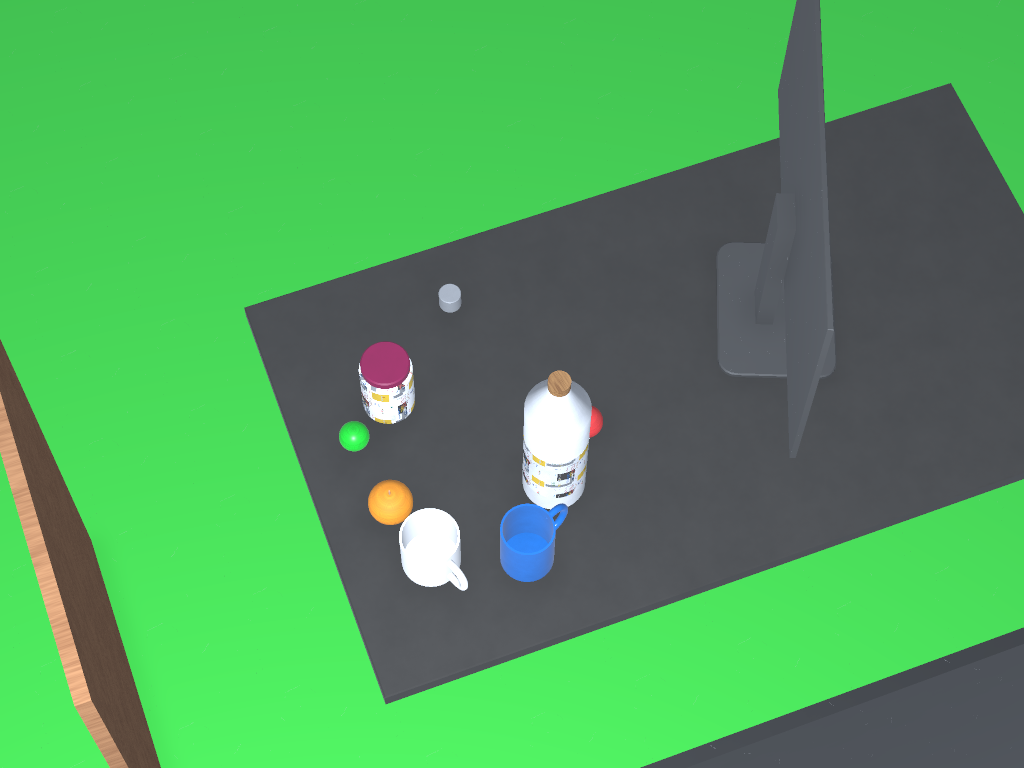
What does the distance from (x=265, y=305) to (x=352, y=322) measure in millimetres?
130

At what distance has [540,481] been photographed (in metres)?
2.870

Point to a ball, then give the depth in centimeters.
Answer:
[354, 436], 294.7 centimeters

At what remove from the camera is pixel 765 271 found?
9.686ft

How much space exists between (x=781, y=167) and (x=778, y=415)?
1.162ft

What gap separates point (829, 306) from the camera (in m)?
2.522

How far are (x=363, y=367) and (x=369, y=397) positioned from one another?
54 millimetres

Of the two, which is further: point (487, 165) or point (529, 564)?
point (487, 165)

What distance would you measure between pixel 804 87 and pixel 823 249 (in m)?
0.323

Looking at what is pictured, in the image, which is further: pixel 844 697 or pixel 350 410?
pixel 350 410

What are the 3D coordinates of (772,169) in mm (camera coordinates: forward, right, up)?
(3194, 392, 323)

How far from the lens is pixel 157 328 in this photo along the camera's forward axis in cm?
378.0

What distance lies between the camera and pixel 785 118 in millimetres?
2994

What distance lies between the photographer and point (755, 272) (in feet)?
10.180

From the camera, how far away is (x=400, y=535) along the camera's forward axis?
283.8cm

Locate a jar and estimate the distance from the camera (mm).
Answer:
[387, 382], 2893 mm

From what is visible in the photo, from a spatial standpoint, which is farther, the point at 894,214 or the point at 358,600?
the point at 894,214

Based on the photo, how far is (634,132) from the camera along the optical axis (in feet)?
13.027

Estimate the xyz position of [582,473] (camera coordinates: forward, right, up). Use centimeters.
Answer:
(288.3, 9.6, -12.2)
